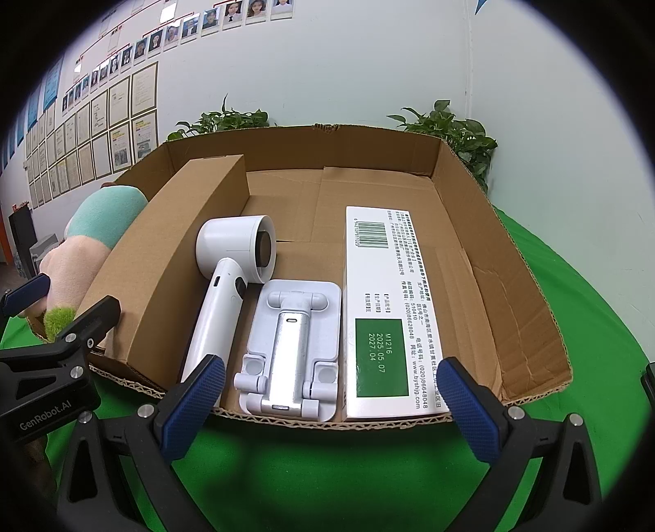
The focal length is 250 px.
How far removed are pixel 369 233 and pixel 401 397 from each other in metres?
0.13

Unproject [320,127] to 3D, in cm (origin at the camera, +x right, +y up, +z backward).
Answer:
(-1.3, 22.4, -31.0)

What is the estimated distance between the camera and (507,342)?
0.16 m

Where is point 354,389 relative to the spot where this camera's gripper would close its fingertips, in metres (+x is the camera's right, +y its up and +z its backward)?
(0.013, -0.023, -0.001)

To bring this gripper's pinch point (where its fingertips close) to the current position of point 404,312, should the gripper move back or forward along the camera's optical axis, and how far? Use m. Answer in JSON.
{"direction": "forward", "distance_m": 0.030}

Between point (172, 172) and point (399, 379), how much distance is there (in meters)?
0.47

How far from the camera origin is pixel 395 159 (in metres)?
0.34

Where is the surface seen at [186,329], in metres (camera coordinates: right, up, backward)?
(-0.112, -0.036, -0.171)

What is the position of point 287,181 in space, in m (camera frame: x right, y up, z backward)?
(-0.061, 0.146, -0.337)

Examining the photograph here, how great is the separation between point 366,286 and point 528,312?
0.13 metres

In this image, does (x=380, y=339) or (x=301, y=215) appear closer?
(x=380, y=339)

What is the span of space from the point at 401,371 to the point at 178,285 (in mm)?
163

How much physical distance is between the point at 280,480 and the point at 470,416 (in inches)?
4.46

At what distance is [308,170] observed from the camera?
0.36m

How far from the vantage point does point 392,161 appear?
34.2 cm

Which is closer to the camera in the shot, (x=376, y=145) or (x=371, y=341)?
(x=371, y=341)

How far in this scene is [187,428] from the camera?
0.07m

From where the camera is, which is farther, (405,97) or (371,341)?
(405,97)

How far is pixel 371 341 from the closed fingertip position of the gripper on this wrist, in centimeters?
3.0

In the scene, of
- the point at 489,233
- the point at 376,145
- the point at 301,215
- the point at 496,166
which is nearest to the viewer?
the point at 489,233

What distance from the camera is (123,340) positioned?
108 mm

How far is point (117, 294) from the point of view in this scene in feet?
0.42

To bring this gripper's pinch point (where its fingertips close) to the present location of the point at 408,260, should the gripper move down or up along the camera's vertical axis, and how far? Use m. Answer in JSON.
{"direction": "up", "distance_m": 0.054}

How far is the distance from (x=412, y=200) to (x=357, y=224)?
0.14m

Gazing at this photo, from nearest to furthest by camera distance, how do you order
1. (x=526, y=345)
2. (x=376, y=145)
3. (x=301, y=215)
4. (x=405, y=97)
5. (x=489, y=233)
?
(x=526, y=345)
(x=489, y=233)
(x=301, y=215)
(x=376, y=145)
(x=405, y=97)

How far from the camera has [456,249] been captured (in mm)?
251

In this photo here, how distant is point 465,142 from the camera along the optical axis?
2.439 feet
